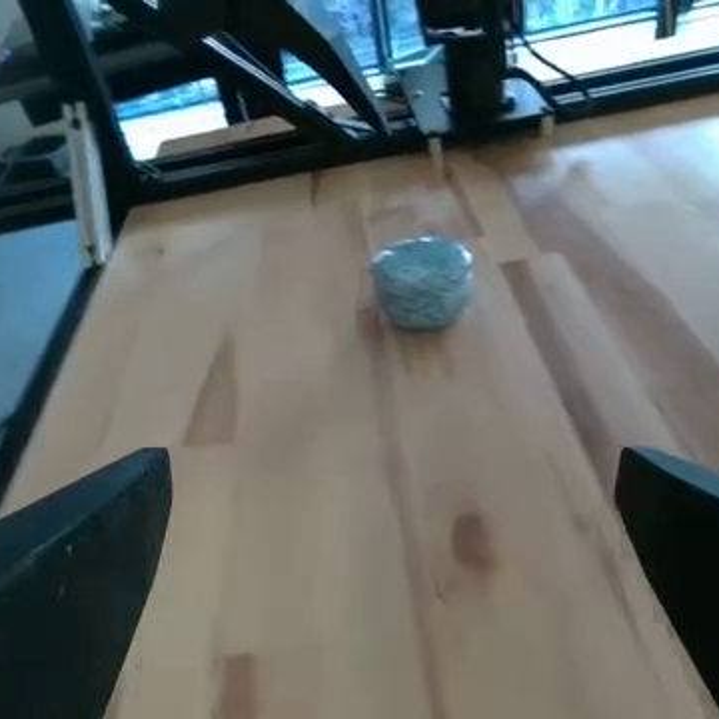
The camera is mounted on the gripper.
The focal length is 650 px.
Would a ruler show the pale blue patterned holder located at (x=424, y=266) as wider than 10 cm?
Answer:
no
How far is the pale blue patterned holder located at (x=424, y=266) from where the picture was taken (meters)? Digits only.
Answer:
0.400
